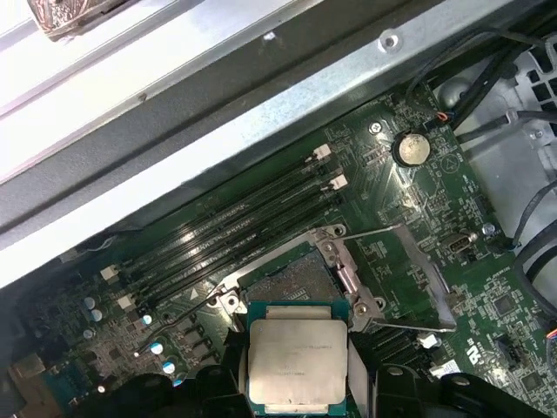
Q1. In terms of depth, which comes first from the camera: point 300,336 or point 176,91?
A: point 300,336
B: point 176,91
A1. B

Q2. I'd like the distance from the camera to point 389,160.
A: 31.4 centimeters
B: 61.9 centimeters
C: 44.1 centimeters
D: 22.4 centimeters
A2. D

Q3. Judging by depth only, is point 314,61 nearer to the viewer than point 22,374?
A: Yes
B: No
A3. A

